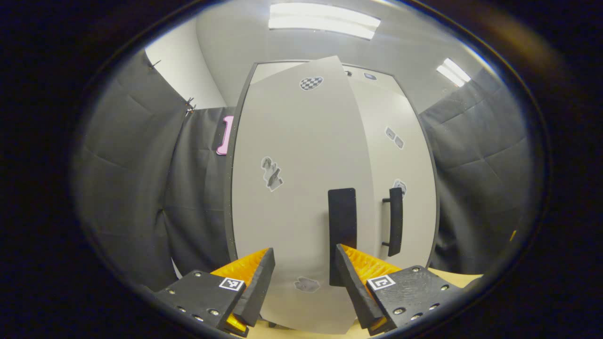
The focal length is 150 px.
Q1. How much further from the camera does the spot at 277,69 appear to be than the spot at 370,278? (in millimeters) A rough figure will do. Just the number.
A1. 332

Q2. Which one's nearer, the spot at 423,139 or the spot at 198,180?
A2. spot at 423,139

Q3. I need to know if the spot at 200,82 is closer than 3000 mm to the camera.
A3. Yes.

